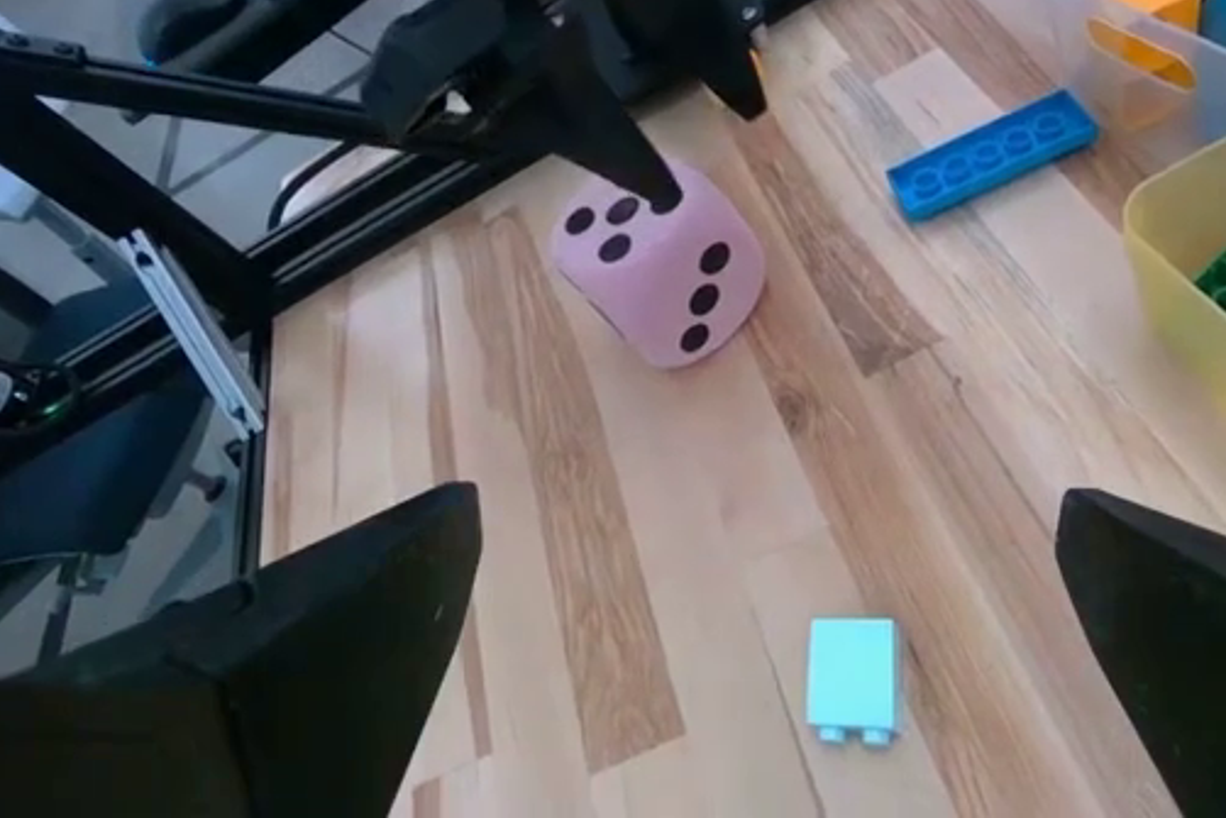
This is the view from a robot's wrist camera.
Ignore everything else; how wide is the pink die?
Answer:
10.2 centimeters
